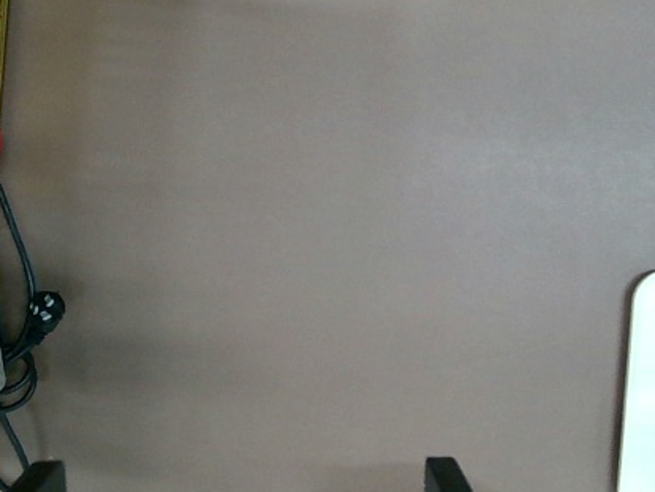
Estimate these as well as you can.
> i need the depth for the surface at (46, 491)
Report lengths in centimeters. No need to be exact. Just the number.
12
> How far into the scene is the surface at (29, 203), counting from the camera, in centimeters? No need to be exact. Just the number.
59
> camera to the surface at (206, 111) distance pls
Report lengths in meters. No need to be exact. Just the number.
0.59
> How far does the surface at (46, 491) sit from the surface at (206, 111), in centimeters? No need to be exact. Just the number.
50
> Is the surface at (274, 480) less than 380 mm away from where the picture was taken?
Nope
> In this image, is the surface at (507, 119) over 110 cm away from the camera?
Nope
